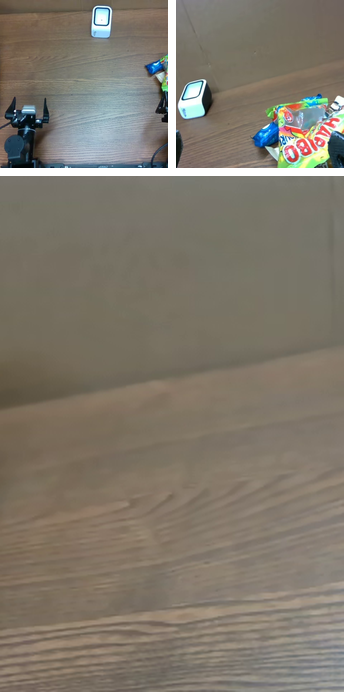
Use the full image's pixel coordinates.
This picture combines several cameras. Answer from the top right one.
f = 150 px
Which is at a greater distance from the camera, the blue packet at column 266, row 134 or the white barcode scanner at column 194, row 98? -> The more distant is the white barcode scanner.
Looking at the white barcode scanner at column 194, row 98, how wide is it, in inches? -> Around 5 inches across.
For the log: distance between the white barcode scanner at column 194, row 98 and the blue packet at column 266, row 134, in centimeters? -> My estimate is 30 centimeters.
